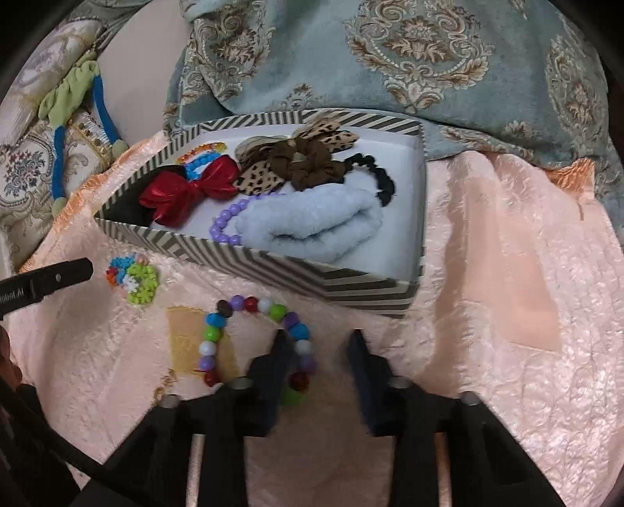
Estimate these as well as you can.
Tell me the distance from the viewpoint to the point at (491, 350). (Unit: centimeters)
Approximately 9.4 cm.
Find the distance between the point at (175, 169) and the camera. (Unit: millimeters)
Approximately 230 mm.
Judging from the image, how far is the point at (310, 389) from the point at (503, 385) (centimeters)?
Approximately 10.6 cm.
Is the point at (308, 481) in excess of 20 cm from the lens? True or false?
False.
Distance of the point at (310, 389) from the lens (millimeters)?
Approximately 108 mm.
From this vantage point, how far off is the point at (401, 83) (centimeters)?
Approximately 23.8 cm.
